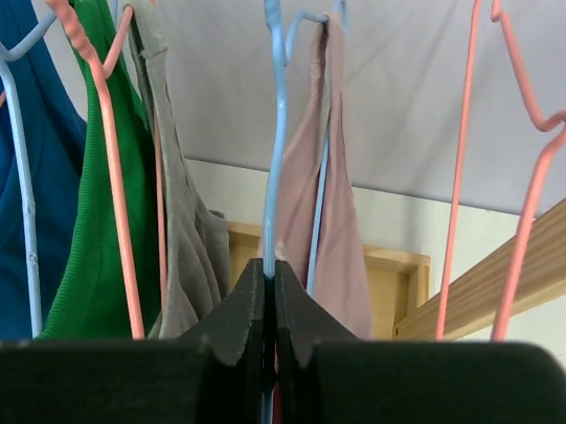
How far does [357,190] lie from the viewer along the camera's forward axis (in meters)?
0.679

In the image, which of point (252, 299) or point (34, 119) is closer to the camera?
point (252, 299)

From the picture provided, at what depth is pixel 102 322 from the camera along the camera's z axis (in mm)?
213

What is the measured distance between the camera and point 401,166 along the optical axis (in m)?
0.615

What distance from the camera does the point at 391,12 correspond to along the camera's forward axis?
0.393m

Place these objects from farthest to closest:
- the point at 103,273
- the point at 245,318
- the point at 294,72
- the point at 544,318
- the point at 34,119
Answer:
1. the point at 544,318
2. the point at 294,72
3. the point at 34,119
4. the point at 103,273
5. the point at 245,318

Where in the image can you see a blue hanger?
(277, 151)

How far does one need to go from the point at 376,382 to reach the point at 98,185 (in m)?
0.214

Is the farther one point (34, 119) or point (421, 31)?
point (421, 31)

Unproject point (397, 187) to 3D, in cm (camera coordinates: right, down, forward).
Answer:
(18.4, -4.0, 66.7)

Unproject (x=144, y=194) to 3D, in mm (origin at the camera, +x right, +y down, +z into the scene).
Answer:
(-90, -11, 266)

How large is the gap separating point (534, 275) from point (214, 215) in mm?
313

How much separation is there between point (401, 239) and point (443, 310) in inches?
10.03

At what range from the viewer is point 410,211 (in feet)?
2.177

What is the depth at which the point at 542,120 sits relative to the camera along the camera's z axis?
0.475 meters

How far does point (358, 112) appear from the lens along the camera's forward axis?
0.528m

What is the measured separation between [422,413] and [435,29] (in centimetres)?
44.2

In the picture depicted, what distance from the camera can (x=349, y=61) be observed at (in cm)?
45.4
